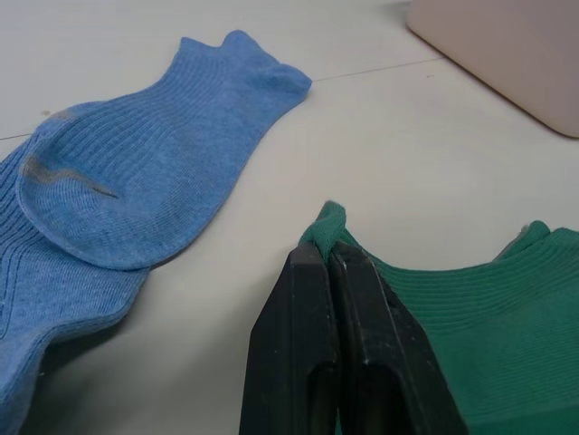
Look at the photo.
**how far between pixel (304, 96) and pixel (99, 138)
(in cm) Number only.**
14.1

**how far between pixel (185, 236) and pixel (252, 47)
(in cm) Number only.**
17.7

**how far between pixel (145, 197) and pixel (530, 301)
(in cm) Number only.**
17.7

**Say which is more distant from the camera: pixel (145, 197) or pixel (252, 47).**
pixel (252, 47)

